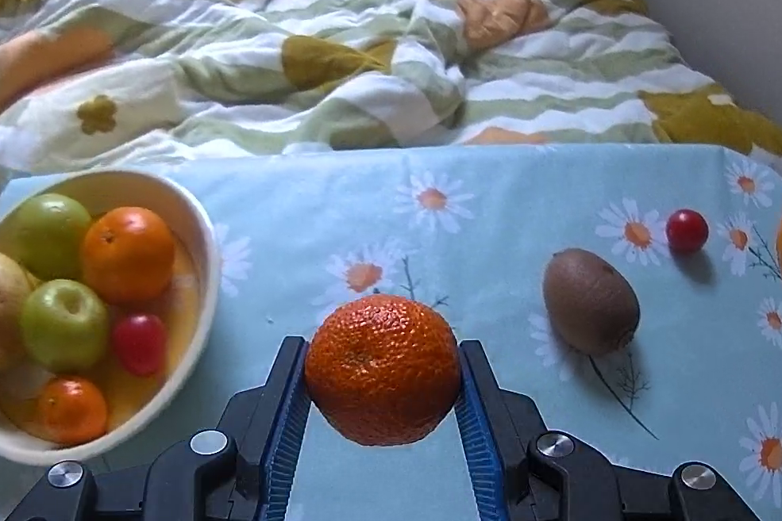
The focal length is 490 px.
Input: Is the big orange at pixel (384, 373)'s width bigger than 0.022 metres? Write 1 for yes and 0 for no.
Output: 1
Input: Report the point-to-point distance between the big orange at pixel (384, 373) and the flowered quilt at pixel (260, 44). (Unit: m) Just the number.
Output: 0.705
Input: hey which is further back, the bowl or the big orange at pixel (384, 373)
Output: bowl
